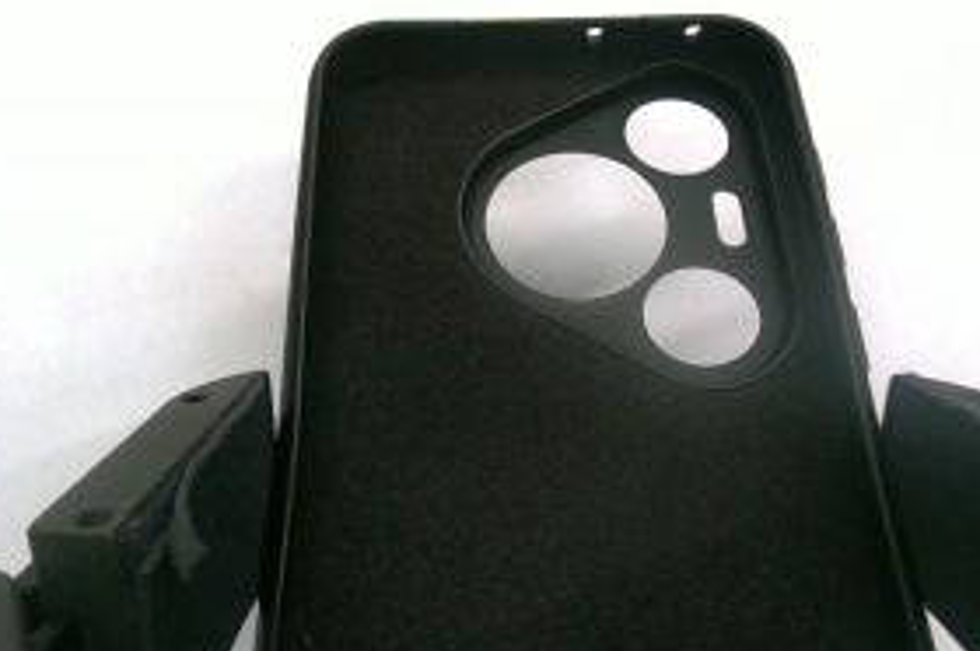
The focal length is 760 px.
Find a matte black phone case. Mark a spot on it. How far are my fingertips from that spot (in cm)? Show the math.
Where the fingertips would meet: at (565, 419), depth ≈ 11.2 cm
Matte black phone case: at (593, 624), depth ≈ 8.4 cm
Forward = object depth − fingertip depth = 8.4 − 11.2 = -2.8 cm
Right of the fingertips ≈ 0.1 cm
Down from the fingertips ≈ 2.2 cm
Total distance = √(forward² + right² + down²) = √((-2.8)² + 0.1² + 2.2²) = 3.6 cm
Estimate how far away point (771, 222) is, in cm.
10.3
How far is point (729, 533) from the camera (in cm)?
8.7
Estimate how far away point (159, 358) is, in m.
0.150
